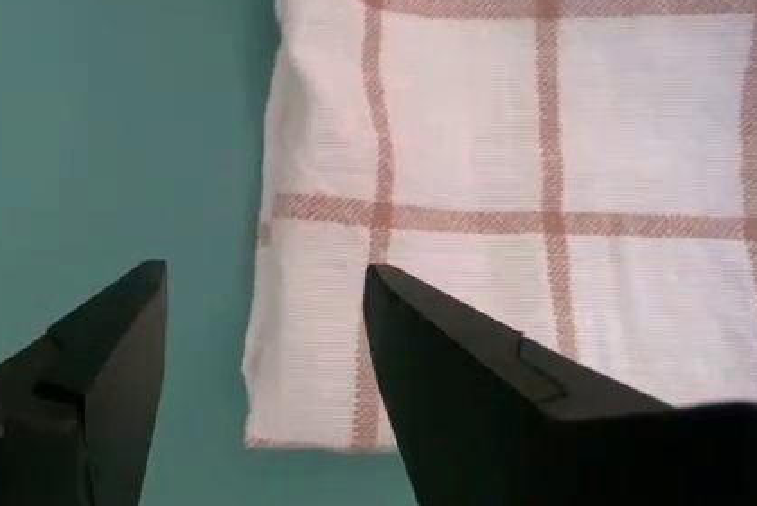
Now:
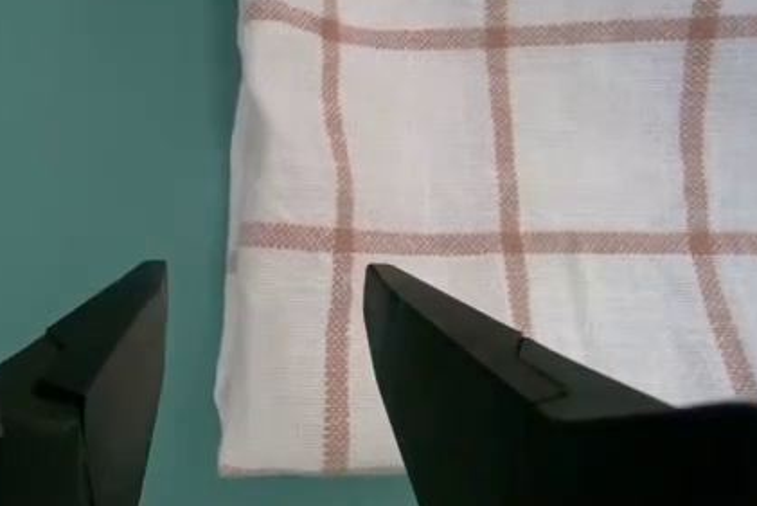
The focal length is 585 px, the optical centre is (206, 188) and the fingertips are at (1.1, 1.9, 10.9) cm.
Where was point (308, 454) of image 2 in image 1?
[337, 428]
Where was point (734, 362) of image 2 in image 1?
out of view
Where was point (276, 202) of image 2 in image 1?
[314, 173]
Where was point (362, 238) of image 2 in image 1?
[400, 213]
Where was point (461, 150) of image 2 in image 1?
[505, 125]
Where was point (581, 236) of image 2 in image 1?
[627, 219]
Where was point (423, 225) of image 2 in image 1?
[463, 202]
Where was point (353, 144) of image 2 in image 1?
[394, 116]
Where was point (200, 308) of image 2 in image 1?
[231, 280]
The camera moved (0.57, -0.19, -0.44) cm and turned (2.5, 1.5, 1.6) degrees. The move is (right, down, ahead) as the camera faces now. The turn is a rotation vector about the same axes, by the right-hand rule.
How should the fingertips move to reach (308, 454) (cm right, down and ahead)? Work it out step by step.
Match in image 1: (337, 428)
Lens distortion: small
Corrected for the turn = (337, 428) rotated by (-2.5, -1.5, -1.6) degrees = (330, 453)
Disparity in x = 330 - 308 = 22 px
Pixels from centre = 330 - 206 = 124 px
Depth = (focal length · move right - pixels from centre · move ahead) / disparity = (585 · 0.57 - 124 · (-0.44)) / 22 = (333.45 - (-54.56)) / 22 = 388.01 / 22 = 17.6 cm
Right of the camera = (x - centre x) · depth / focal length = (308 - 206) · 17.6 / 585 = 3.1 cm
Down from the camera = (y - centre y) · depth / focal length = (454 - 188) · 17.6 / 585 = 8.0 cm
Offset = (right, down, depth) - fingertips = (3.1, 8.0, 17.6) - (1.1, 1.9, 10.9) = (2.0, 6.1, 6.7) cm
Between the fingers? no
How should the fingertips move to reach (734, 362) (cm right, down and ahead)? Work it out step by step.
Match in image 1: out of view, so can't triangulate
Depth by eye ≈ 17.6 cm
Right of the camera ≈ 16.1 cm
Down from the camera ≈ 5.3 cm
Offset = (right, down, depth) - fingertips = (16.1, 5.3, 17.6) - (1.1, 1.9, 10.9) = (15.0, 3.4, 6.7) cm
Between the fingers? no
